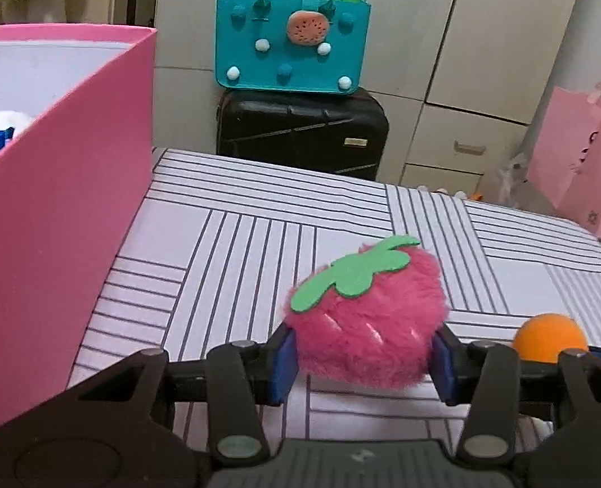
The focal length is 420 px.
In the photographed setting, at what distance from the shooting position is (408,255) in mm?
153

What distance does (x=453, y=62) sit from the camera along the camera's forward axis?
950mm

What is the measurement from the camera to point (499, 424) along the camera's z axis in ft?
0.205

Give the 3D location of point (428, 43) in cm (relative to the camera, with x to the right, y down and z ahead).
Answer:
(30.5, -49.7, 92.0)

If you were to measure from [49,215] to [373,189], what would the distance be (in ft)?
0.836

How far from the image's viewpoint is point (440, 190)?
3.921 ft

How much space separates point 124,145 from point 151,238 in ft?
0.199

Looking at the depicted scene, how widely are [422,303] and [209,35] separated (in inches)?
37.39

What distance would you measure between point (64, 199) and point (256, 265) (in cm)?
12.3

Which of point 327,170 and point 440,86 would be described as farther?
point 440,86

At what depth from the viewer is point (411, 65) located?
95.8cm

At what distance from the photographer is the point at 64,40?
0.224 metres

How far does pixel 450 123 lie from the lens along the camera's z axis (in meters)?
1.064

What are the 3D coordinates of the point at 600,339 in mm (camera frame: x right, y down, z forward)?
(205, 70, 233)

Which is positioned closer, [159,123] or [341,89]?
[341,89]

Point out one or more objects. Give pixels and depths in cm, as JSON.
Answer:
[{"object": "orange sponge", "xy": [550, 335], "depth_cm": 16.3}, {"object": "striped tabletop", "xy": [523, 252], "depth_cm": 30.3}, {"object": "pink paper bag", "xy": [591, 172], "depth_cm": 70.8}, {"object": "tall pink box", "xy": [44, 217], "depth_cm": 13.5}, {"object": "fluffy pink strawberry plush", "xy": [371, 306], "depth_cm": 13.7}]

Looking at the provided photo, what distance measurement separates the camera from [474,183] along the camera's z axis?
1.187m

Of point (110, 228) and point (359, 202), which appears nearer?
point (110, 228)
